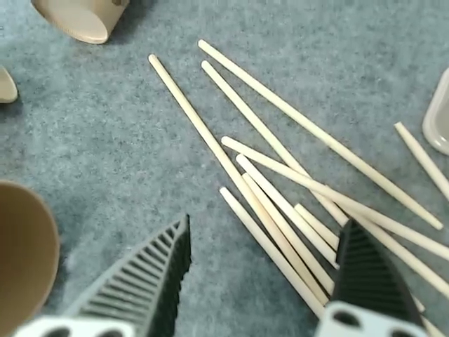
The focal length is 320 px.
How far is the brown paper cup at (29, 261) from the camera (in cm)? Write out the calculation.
True size ≈ 6.0 cm
Edge pixels: (29, 190), (29, 317)
Size in the image = 317 − 190 = 127 px
Depth = focal length × true size / size in the image = 320 × 6.0 / 127 = 15.1 cm
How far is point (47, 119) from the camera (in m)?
0.208
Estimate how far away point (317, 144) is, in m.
0.192
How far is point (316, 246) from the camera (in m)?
0.167
